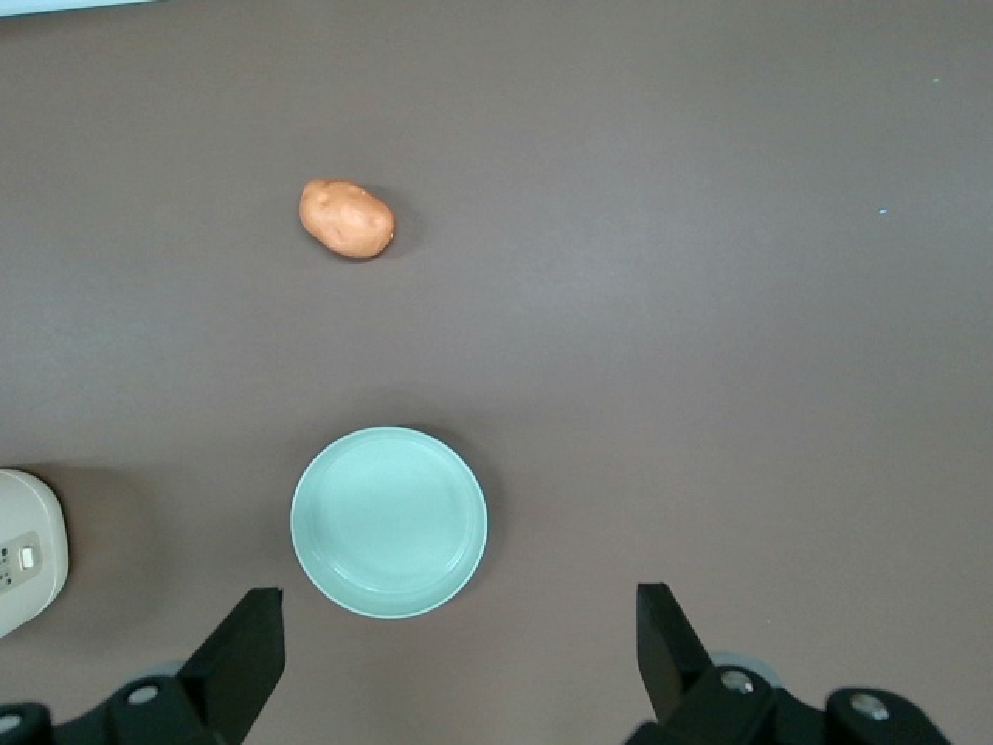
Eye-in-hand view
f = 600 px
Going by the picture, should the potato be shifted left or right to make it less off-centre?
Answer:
Right
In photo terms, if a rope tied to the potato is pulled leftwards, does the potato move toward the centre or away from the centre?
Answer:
Away from the centre
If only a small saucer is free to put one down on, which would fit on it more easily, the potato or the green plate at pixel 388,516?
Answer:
The potato
